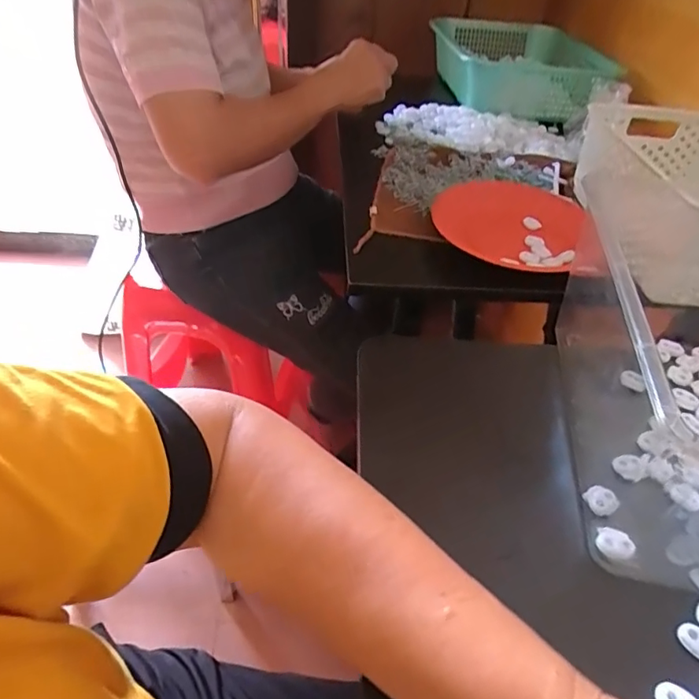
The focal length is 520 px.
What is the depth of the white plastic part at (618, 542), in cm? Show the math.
Opposite edges: (595, 544), (635, 544)
Real span: about 2.6 cm
Span in the image = 635 - 595 = 40 px
Distance = focal length * real span / span in the image = 520 * 2.6 / 40 = 33.8 cm
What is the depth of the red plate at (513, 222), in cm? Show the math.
Opposite edges: (434, 200), (579, 241)
Real span: about 18.3 cm
Span in the image = sqrt((579 - 434)^2 + (241 - 200)^2) = 151 px
Distance = focal length * real span / span in the image = 520 * 18.3 / 151 = 63.0 cm
